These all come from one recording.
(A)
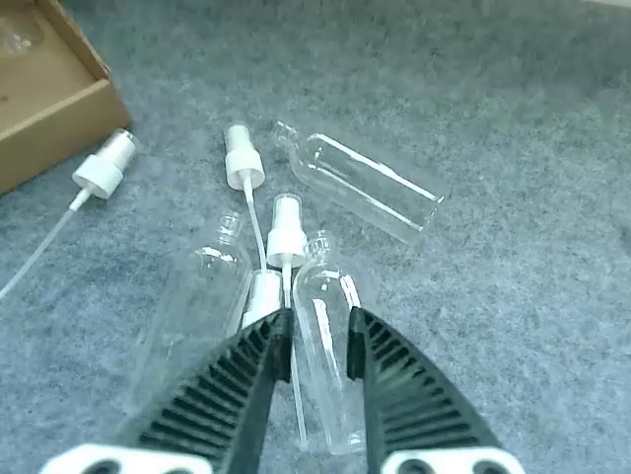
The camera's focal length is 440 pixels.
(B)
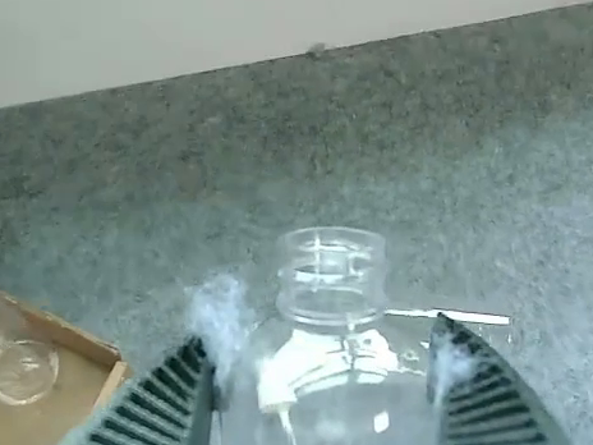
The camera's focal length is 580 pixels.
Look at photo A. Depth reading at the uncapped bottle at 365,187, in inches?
~11.3 in.

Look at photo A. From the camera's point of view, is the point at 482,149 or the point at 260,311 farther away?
The point at 482,149.

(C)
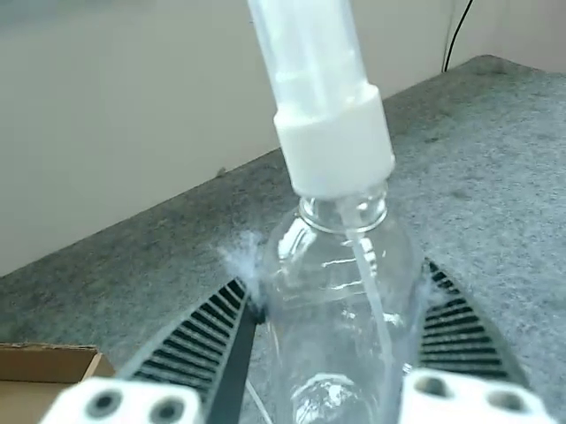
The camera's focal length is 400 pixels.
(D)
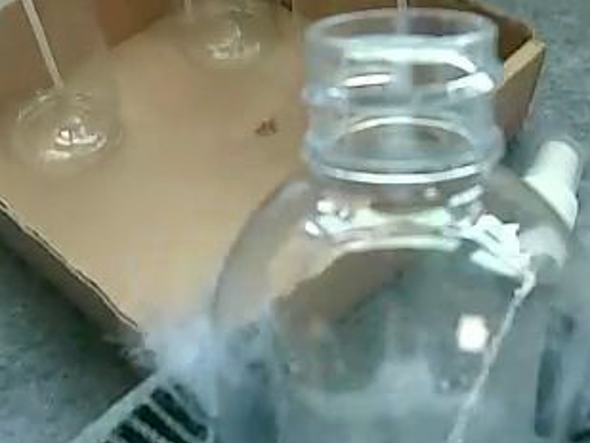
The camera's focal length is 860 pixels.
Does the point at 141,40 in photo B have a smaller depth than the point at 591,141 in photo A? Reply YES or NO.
NO.

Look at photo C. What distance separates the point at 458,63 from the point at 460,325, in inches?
~25.3 in.

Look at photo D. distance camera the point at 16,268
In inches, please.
~10.8 in.

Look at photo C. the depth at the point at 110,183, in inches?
~16.5 in.

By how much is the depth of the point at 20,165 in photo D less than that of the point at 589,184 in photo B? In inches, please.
3.6 in.

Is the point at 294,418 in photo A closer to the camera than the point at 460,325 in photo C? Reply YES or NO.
NO.

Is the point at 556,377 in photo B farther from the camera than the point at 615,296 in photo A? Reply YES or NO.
YES.

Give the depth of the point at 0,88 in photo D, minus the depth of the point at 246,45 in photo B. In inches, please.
-4.9 in.

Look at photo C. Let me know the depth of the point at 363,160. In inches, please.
~3.7 in.

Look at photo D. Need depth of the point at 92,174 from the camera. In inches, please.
~11.6 in.

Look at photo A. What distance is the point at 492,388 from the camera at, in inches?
~9.6 in.

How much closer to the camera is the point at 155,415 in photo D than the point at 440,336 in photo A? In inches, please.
5.6 in.

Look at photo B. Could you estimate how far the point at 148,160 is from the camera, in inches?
~15.1 in.

